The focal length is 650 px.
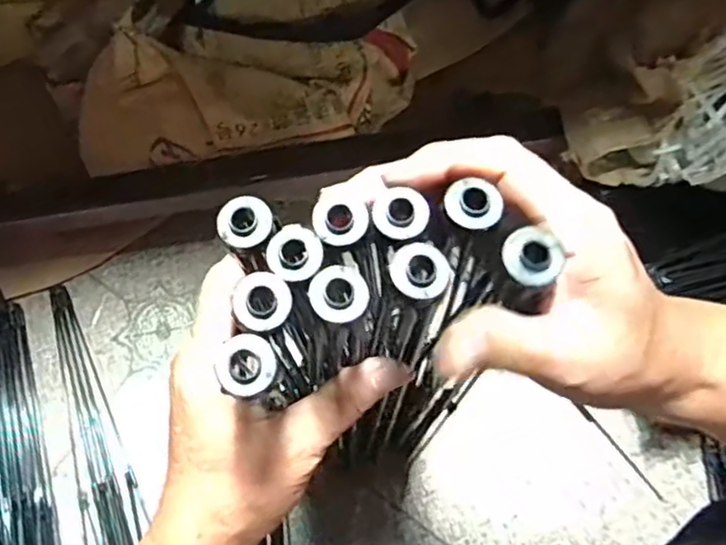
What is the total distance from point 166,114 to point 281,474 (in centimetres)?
46.3

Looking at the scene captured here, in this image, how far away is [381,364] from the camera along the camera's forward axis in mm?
272

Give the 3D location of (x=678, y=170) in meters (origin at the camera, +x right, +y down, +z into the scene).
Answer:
(0.293, -0.101, 0.661)

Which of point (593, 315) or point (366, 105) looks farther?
point (366, 105)

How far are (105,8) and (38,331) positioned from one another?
37.4 centimetres

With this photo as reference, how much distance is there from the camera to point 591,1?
28.26 inches

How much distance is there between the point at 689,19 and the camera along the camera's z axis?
0.62 meters

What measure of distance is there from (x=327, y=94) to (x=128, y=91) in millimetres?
202

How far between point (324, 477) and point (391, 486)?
2.80 inches

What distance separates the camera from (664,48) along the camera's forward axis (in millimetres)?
633

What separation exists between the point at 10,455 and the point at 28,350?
11.5cm

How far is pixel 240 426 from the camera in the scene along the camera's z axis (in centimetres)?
26.3

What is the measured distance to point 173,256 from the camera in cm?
77.8

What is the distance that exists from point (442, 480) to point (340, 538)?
120 millimetres

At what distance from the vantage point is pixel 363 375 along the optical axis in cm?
27.1

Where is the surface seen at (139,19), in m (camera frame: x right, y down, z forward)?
(-0.236, -0.266, 0.638)

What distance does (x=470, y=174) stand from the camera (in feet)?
0.74

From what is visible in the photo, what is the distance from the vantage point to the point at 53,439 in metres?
0.70

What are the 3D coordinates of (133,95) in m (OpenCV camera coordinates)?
(-0.231, -0.177, 0.613)
